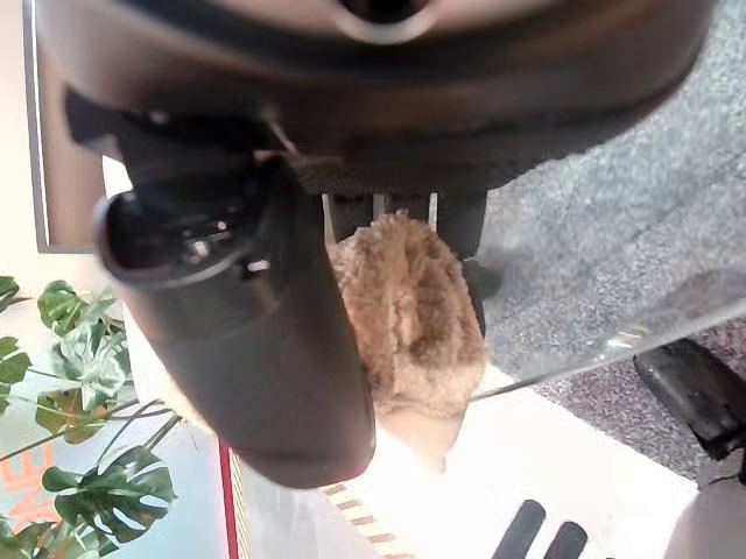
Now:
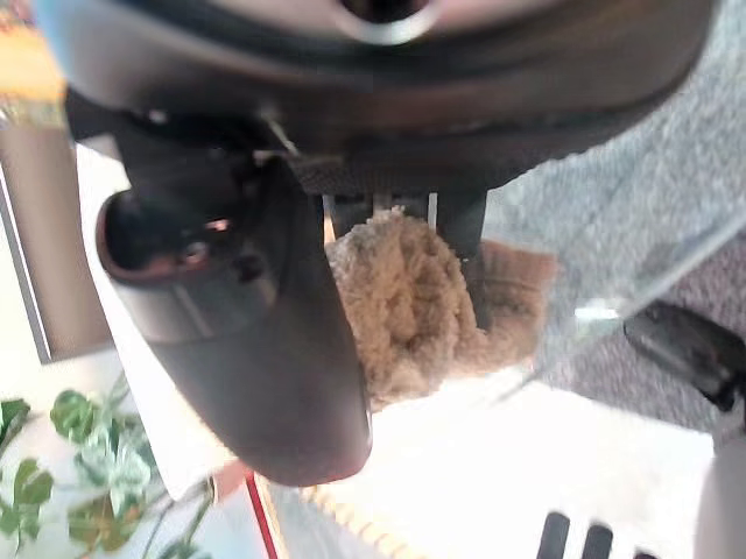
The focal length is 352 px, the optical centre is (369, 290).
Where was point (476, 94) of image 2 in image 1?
on the gripper
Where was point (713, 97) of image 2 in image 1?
out of view
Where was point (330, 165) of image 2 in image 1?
on the gripper
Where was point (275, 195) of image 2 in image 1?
on the gripper
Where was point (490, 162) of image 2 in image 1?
on the gripper
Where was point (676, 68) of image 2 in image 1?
on the gripper
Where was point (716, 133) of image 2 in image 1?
out of view
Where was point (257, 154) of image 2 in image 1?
on the gripper
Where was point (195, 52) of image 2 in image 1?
on the gripper
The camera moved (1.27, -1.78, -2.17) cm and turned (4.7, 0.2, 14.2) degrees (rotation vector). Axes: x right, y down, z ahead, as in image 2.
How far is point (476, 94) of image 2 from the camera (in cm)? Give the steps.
In image 1: it moves with the camera, so can't triangulate
Depth by eye: about 4.9 cm
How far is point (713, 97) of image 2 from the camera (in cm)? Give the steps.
In image 1: out of view, so can't triangulate
Depth by eye: about 33.9 cm
